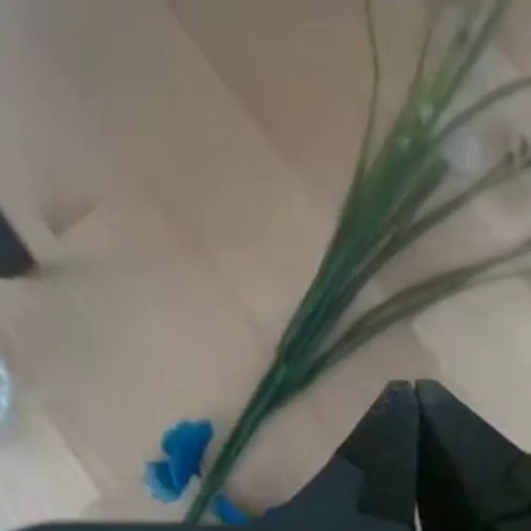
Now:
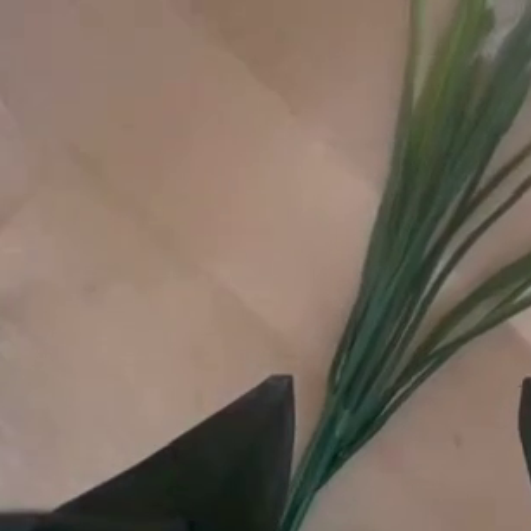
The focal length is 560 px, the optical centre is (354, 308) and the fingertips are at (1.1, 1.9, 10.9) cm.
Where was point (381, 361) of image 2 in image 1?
[315, 336]
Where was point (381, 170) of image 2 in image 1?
[338, 213]
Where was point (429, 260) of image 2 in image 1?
[360, 277]
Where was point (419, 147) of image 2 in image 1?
[364, 201]
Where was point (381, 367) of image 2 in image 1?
[314, 340]
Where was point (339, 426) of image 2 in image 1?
[279, 375]
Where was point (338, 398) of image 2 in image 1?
[281, 355]
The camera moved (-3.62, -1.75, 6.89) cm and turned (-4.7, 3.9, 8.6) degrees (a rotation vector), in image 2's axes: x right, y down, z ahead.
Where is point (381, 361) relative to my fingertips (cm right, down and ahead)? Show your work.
In image 1: (315, 336)
Lens distortion: small
Without the rotation = (315, 336) rotated by (4.7, -3.9, -8.6) degrees = (278, 299)
Shift in x = 278 − 381 = -103 px
Pixels from centre = 278 − 354 = -76 px
Depth = (focal length × move right − pixels from centre × move ahead) ÷ shift = (560 × (-3.62) − (-76) × 6.89) ÷ (-103) = (-2027.2 − (-523.64)) ÷ (-103) = -1503.56 ÷ (-103) = 14.6 cm
Right of the camera = (x − centre x) × depth ÷ focal length = (381 − 354) × 14.6 ÷ 560 = 0.7 cm
Down from the camera = (y − centre y) × depth ÷ focal length = (361 − 308) × 14.6 ÷ 560 = 1.4 cm
Offset = (right, down, depth) − fingertips = (0.7, 1.4, 14.6) − (1.1, 1.9, 10.9) = (-0.4, -0.5, 3.7) cm
Is that point where the fingertips would close? no
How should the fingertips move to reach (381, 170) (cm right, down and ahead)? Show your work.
In image 1: (338, 213)
Lens distortion: small
Without the rotation = (338, 213) rotated by (4.7, -3.9, -8.6) degrees = (281, 171)
Shift in x = 281 − 381 = -100 px
Pixels from centre = 281 − 354 = -73 px
Depth = (focal length × move right − pixels from centre × move ahead) ÷ shift = (560 × (-3.62) − (-73) × 6.89) ÷ (-100) = (-2027.2 − (-502.97)) ÷ (-100) = -1524.23 ÷ (-100) = 15.2 cm
Right of the camera = (x − centre x) × depth ÷ focal length = (381 − 354) × 15.2 ÷ 560 = 0.7 cm
Down from the camera = (y − centre y) × depth ÷ focal length = (170 − 308) × 15.2 ÷ 560 = -3.7 cm
Offset = (right, down, depth) − fingertips = (0.7, -3.7, 15.2) − (1.1, 1.9, 10.9) = (-0.4, -5.6, 4.3) cm
Is that point where the fingertips would close? no
